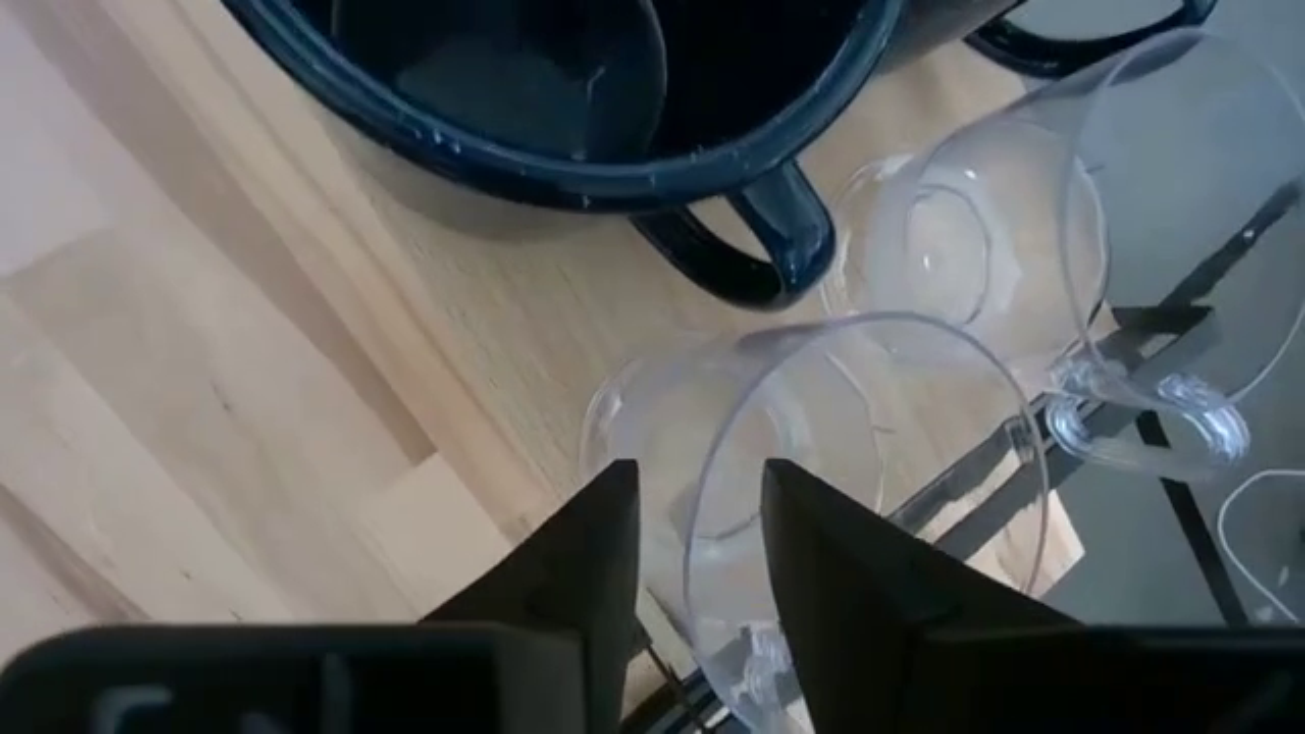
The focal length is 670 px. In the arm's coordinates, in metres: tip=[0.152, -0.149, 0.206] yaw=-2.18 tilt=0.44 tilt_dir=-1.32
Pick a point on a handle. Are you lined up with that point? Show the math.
Handle: at (1040, 58)
Spot straight below the gripper: (536, 396)
Gap right in the image: about 0.127 m
Gap up in the image: about 0.108 m
Image right, in the arm's axes = (cos(yaw), sin(yaw)) = (cos(-2.18), sin(-2.18)) = (-0.572, -0.820)
Image up, in the arm's axes = (-sin(yaw), cos(yaw)) = (0.820, -0.572)
Move = gap right * image right + gap up * image up = 0.127 * (-0.572, -0.820) + 0.108 * (0.820, -0.572) = (0.016, -0.166) m
Target = tip + move = (0.152, -0.149) + (0.016, -0.166) = (0.168, -0.315) m
Distance to move = sqrt(0.016^2 + (-0.166)^2) = 0.167 m
Lined up (within 0.02 m)? 0.167 >= 0.02, so no
